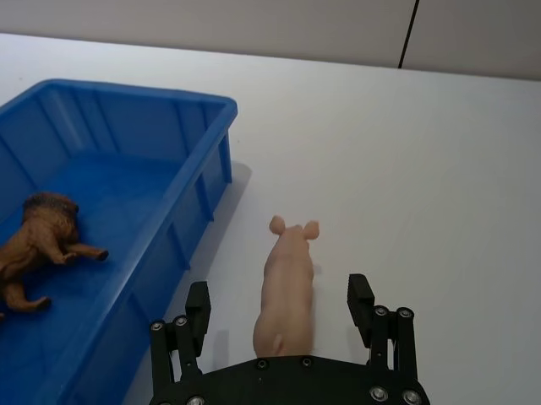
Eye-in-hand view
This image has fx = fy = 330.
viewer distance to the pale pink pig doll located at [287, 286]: 0.17 m
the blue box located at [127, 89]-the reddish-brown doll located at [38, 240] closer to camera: the reddish-brown doll
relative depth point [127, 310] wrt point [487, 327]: -0.05 m
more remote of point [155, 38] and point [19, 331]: point [155, 38]
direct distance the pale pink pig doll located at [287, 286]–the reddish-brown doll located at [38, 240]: 0.16 m
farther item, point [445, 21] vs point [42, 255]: point [445, 21]
